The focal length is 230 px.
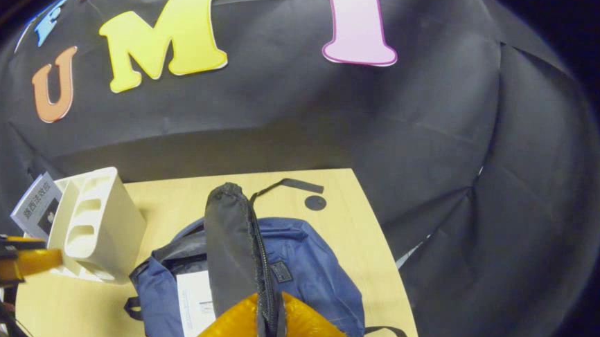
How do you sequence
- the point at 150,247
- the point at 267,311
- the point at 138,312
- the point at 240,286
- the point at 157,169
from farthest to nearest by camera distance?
the point at 157,169 > the point at 150,247 > the point at 138,312 > the point at 240,286 > the point at 267,311

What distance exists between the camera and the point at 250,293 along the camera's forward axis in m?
0.128

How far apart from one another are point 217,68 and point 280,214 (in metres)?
0.434

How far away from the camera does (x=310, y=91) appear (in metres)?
0.515

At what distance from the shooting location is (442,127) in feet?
1.800

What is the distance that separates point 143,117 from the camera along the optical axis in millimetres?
518

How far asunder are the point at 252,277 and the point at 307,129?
1.650ft

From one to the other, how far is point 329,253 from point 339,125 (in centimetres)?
36.7

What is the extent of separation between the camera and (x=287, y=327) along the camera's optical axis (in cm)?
8.3

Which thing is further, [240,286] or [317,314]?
[240,286]

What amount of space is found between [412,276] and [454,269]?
0.258 m

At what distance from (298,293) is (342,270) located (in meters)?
0.095

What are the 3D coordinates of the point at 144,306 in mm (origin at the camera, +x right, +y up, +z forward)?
(-296, -285, 280)

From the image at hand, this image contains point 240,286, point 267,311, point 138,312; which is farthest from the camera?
point 138,312

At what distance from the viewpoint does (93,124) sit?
0.491m

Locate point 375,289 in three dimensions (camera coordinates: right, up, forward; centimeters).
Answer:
(16.0, -25.7, 37.3)

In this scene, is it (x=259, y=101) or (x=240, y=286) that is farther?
(x=259, y=101)

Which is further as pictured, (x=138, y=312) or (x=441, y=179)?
(x=441, y=179)

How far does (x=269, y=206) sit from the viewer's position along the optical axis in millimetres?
573

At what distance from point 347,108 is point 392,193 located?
34.8cm

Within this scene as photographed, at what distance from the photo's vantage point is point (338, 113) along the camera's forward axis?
0.560 meters

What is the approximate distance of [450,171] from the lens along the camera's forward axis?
615 millimetres

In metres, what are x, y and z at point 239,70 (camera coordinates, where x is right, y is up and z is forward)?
(-0.127, 0.267, 0.478)
